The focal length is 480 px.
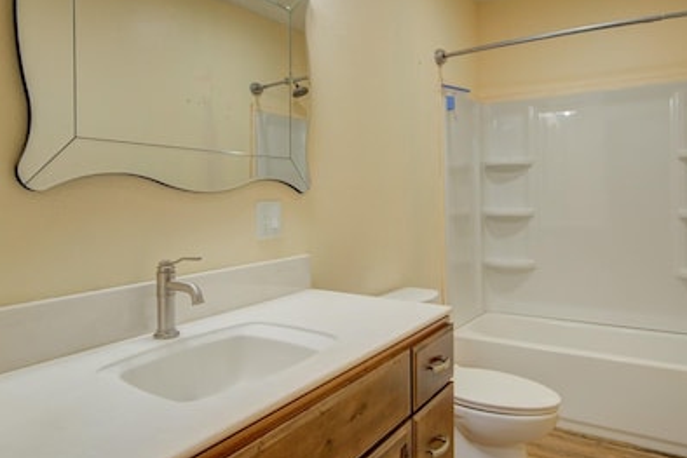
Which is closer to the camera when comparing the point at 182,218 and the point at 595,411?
the point at 182,218

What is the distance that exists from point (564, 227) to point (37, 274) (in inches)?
118

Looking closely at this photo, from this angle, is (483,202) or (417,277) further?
(483,202)

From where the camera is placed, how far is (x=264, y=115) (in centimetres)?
153

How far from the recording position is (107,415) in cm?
74

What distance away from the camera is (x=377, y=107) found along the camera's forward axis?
7.01ft

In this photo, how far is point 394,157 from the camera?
229 cm

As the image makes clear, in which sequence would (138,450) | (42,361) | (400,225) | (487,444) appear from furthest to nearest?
(400,225) > (487,444) > (42,361) > (138,450)

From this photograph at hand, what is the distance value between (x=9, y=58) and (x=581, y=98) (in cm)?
307

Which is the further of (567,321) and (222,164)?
(567,321)

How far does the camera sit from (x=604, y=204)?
304 cm

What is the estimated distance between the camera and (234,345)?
1.21 metres

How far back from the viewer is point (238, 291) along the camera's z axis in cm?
141

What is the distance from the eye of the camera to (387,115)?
222 centimetres

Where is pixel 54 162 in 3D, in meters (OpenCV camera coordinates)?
(-0.61, -0.14, 0.99)

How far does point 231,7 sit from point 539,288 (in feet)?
8.79

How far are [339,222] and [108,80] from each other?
101cm

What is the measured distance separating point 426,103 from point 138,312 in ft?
6.31

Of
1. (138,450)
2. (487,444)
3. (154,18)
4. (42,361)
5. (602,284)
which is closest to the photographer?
(138,450)

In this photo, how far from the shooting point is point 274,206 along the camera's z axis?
5.21 feet

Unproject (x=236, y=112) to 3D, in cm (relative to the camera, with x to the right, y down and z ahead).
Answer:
(-33, -36, 143)

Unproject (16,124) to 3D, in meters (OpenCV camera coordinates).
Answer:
(-0.66, -0.21, 0.94)

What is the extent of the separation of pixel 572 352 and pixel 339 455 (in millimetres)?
2009
